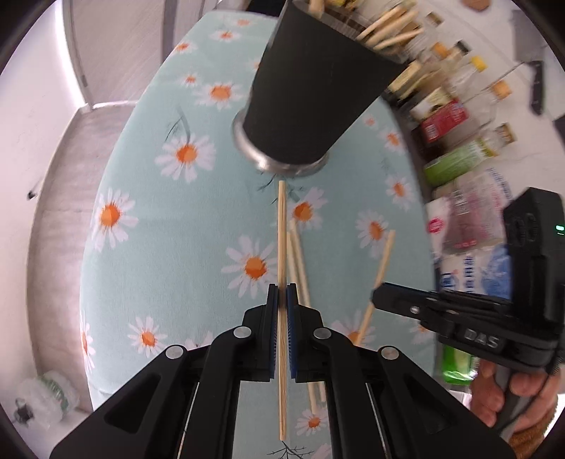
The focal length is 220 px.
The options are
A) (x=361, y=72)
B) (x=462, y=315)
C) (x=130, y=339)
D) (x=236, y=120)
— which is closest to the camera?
(x=462, y=315)

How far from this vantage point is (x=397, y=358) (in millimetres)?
60

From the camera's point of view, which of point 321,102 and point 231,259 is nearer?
point 321,102

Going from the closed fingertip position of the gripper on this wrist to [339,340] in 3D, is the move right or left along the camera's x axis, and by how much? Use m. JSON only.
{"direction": "right", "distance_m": 0.021}

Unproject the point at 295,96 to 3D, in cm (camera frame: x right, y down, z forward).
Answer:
(0.9, -11.9, 15.8)

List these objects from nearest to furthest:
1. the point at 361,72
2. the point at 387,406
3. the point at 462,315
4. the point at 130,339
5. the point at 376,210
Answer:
the point at 387,406 → the point at 462,315 → the point at 361,72 → the point at 130,339 → the point at 376,210

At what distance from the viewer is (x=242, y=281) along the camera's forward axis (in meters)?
0.189

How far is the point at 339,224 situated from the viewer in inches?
9.59

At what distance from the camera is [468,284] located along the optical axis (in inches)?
9.76

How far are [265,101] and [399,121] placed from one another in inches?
14.17

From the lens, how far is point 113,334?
133mm

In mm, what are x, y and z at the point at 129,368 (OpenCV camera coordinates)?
(-137, 117, 129)

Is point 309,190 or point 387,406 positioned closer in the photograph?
point 387,406

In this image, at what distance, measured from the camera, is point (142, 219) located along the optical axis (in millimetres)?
168

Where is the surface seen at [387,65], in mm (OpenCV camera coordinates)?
(72, -120, 105)

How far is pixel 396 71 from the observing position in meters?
0.110

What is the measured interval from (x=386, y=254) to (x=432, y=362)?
0.217m

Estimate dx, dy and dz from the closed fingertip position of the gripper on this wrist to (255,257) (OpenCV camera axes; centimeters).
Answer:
(-2.7, -1.5, 6.8)

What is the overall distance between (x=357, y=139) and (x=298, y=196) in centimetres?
15.8

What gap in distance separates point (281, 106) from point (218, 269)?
157 millimetres

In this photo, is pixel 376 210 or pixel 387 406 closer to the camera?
pixel 387 406

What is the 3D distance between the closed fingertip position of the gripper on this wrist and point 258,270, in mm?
70

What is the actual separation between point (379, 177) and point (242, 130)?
20.3cm

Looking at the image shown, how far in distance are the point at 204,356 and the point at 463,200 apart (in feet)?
1.244

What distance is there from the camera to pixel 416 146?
37.8 centimetres

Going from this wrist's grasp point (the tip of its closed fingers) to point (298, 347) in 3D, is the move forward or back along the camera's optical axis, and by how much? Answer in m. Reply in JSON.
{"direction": "back", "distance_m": 0.057}

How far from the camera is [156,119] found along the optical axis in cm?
19.4
